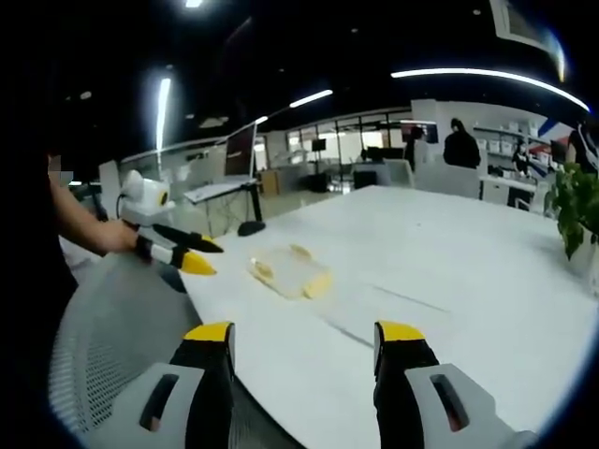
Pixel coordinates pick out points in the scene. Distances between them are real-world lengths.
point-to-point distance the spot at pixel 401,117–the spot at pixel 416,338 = 588.3 cm.
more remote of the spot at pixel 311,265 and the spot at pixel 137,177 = The spot at pixel 311,265.
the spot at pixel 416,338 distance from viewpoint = 7.5 cm.
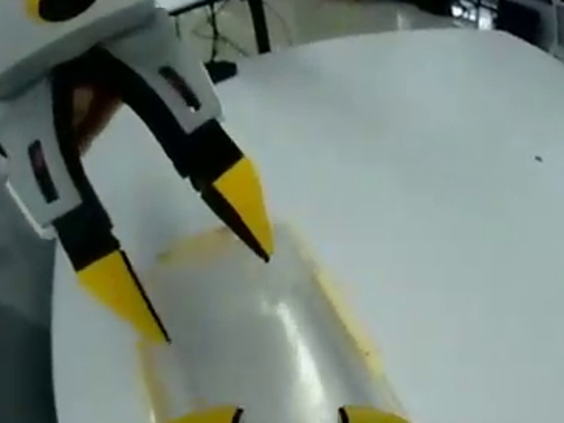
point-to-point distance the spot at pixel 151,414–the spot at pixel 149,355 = 4.9 cm.
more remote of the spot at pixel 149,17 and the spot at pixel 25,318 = The spot at pixel 25,318.
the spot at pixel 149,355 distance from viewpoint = 22.7 cm.
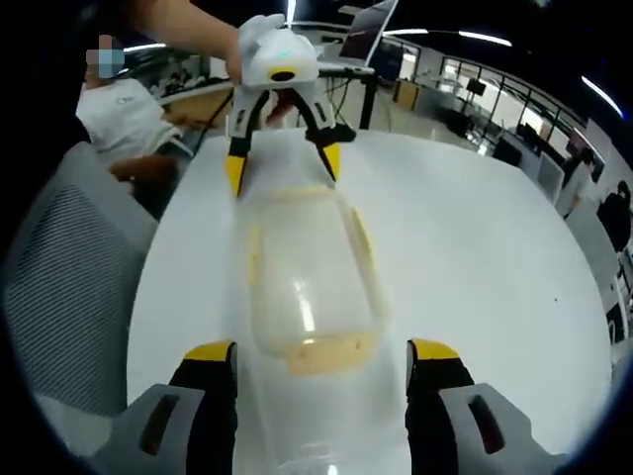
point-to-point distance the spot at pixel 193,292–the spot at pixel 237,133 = 17.8 cm.
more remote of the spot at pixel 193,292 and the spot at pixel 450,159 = The spot at pixel 450,159.
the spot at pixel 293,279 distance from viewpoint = 18.5 cm.
